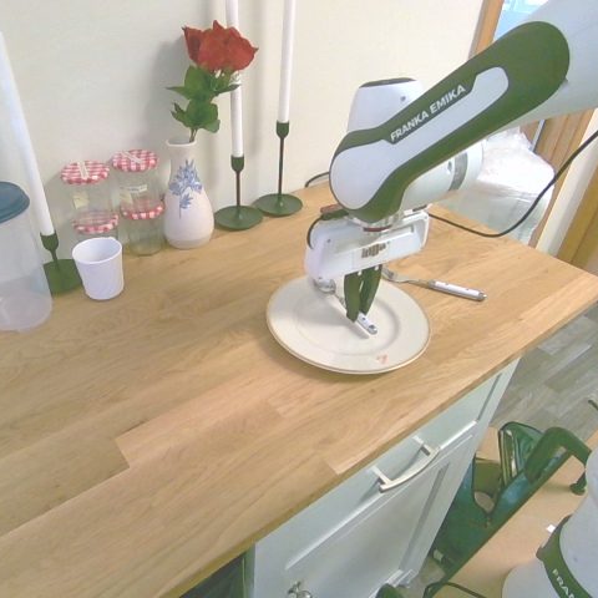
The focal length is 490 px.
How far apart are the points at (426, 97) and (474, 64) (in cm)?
4.6
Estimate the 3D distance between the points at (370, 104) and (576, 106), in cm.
24.0
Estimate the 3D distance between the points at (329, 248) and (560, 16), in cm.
35.4
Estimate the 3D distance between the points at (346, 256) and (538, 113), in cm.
32.1
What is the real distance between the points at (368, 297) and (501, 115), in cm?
39.4
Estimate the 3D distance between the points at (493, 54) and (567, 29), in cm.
4.7
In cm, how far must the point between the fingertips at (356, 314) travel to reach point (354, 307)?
3.0
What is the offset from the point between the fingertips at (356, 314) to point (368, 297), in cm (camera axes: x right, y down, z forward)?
1.0, -2.8, -2.6
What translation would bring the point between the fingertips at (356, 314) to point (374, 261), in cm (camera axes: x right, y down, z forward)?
0.7, -8.0, -6.9
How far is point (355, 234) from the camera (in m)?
0.67
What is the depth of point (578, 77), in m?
0.35
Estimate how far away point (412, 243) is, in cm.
72.6
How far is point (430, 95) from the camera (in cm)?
42.7
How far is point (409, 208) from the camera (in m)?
0.53
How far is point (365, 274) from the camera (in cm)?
74.0
